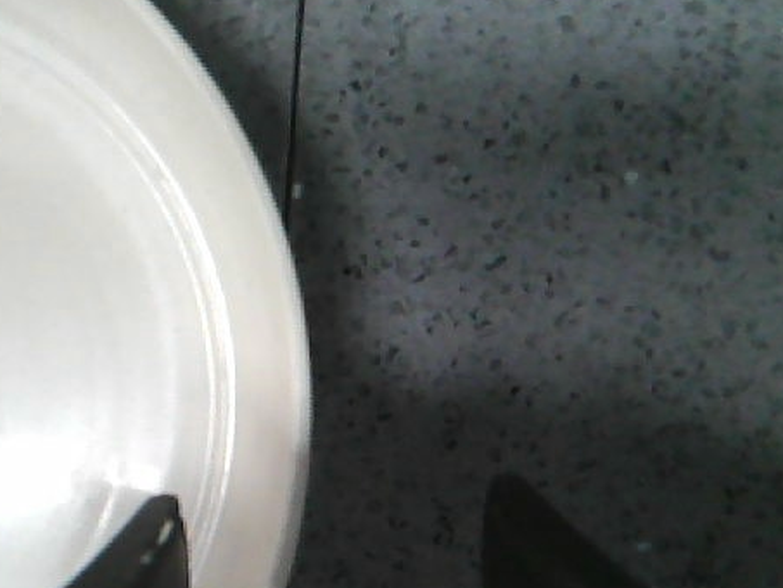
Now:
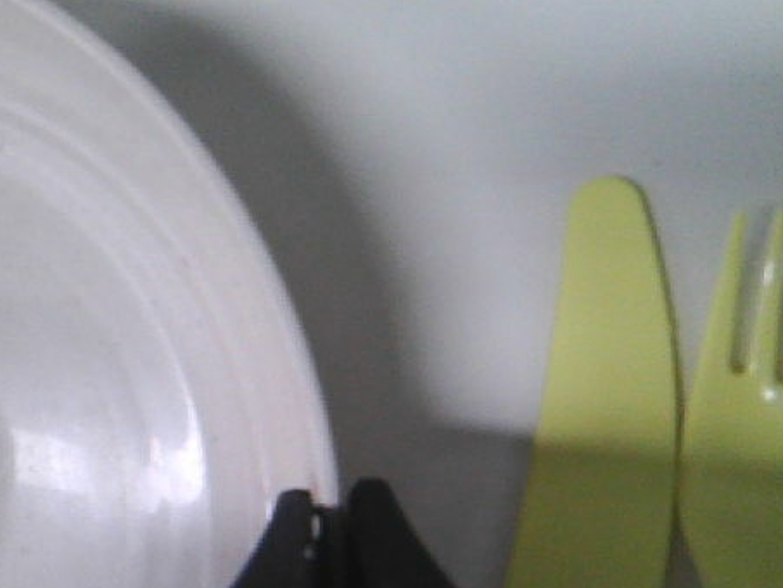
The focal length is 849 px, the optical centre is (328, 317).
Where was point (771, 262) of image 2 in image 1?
out of view
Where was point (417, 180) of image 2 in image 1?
out of view
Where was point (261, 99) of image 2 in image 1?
out of view
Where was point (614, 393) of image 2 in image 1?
out of view
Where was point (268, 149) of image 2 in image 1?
out of view
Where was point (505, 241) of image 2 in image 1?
out of view
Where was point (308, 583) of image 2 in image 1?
on the gripper
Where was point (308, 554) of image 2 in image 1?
on the gripper
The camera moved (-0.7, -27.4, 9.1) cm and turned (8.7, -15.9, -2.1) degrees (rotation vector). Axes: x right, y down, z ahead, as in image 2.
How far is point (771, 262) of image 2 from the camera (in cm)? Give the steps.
Same point in image 1: out of view, so can't triangulate
Depth: about 12.5 cm
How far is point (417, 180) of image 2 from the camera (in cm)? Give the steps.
Same point in image 1: out of view, so can't triangulate
Depth: about 15.2 cm
